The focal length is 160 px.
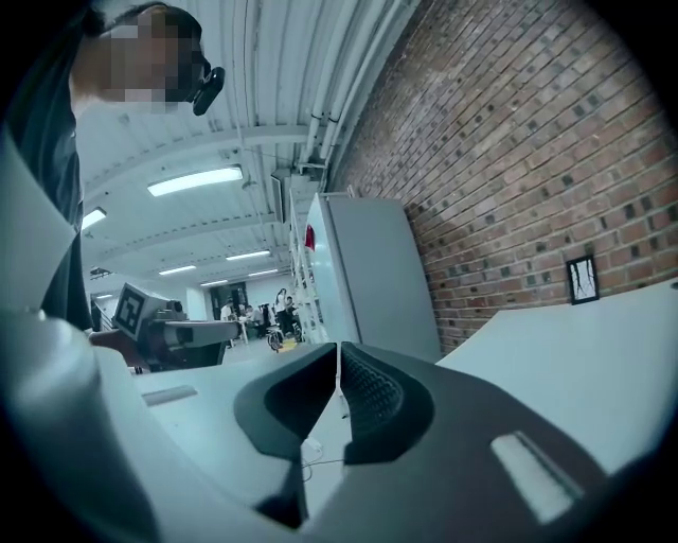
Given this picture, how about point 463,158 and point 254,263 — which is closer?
point 463,158

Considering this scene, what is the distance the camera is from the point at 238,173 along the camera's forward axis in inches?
58.06

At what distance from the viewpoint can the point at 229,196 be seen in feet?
7.38

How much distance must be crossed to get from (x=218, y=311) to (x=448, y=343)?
4413mm

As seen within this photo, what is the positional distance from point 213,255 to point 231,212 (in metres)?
1.41

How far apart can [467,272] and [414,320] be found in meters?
0.38

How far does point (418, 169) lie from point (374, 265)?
670 mm

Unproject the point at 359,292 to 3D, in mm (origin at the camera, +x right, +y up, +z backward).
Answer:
(100, -121, -734)

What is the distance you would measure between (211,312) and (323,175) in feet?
13.05

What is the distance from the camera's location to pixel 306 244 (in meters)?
1.01

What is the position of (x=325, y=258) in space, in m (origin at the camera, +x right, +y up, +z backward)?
(-0.063, 0.041, -0.805)

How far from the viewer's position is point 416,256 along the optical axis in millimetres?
898

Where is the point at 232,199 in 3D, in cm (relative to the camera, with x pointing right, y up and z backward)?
(-182.0, 114.2, -234.7)

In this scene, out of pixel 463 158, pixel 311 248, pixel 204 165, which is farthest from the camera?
pixel 204 165

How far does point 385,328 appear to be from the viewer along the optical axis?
2.409 feet

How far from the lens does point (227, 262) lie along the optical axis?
11.057 feet

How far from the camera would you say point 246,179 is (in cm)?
189.1

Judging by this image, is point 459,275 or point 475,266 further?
point 459,275

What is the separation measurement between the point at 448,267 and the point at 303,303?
5.888 ft

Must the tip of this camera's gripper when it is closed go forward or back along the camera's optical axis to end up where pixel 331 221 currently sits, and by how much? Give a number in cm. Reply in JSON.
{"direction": "forward", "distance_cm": 67.0}

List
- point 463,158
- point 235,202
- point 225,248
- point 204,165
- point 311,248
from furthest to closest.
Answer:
point 225,248 → point 235,202 → point 204,165 → point 311,248 → point 463,158

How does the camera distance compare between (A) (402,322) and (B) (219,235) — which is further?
(B) (219,235)

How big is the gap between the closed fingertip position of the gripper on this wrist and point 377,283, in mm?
698

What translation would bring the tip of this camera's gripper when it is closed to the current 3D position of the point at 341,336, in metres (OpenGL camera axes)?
(0.024, -0.305, -0.664)

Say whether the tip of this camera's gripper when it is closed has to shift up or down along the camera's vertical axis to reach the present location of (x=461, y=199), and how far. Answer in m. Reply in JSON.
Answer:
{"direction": "up", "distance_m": 0.380}

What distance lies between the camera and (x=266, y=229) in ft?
10.59

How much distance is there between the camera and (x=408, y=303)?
2.642 ft
